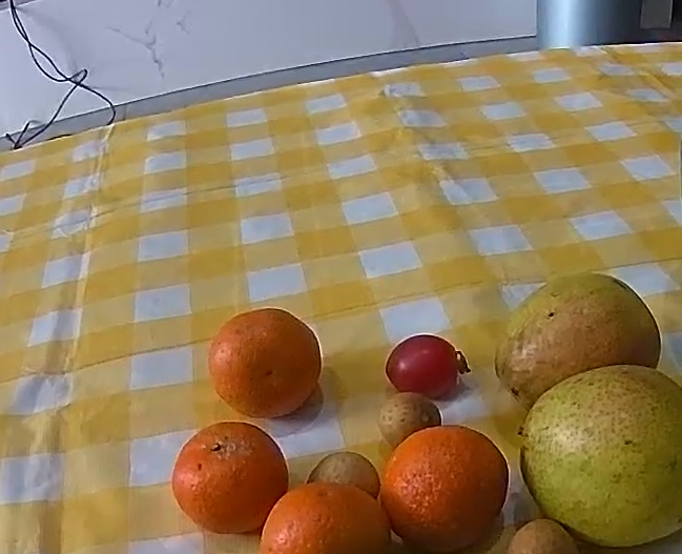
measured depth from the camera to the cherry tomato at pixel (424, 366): 33.1 cm
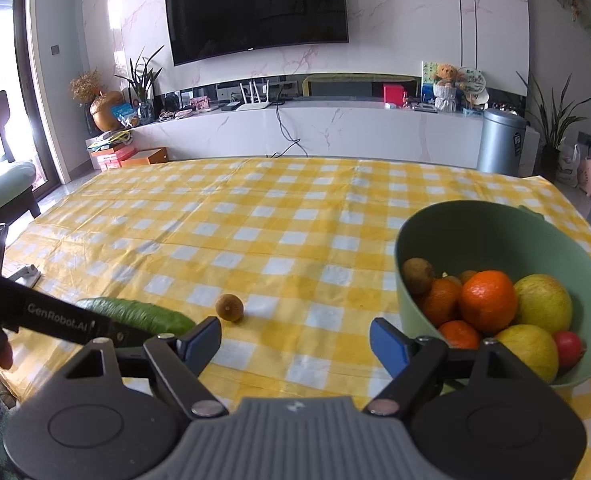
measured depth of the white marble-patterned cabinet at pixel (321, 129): 166.7 cm
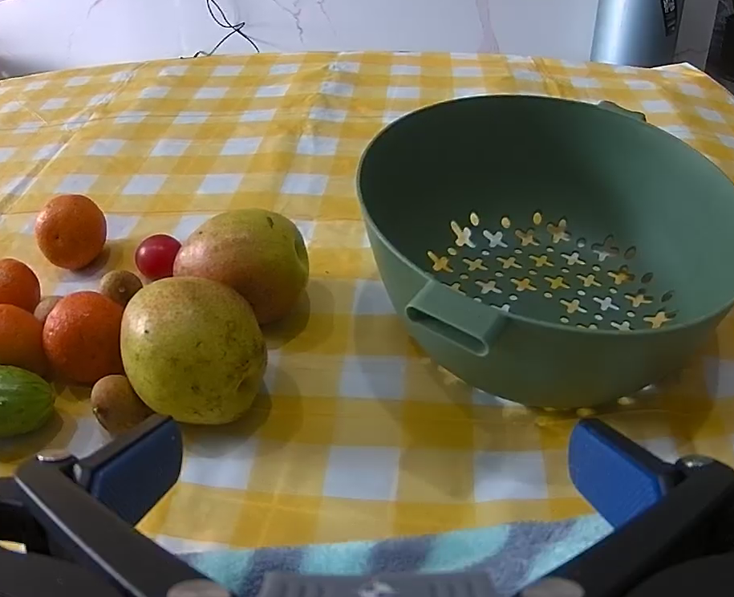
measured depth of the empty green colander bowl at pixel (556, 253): 35.6 cm
